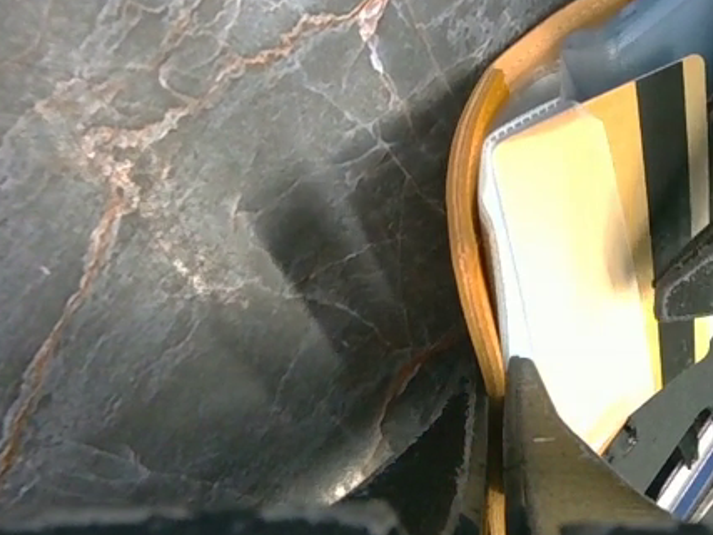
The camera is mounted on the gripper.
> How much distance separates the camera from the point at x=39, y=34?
10.0 centimeters
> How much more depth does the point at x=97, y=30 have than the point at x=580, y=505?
2.9 centimeters
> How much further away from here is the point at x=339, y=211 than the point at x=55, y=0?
2.8 centimeters
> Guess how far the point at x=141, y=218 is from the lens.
11.0 centimeters
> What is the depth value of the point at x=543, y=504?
7.5 centimeters
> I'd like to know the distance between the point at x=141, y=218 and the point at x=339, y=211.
3.3 centimeters
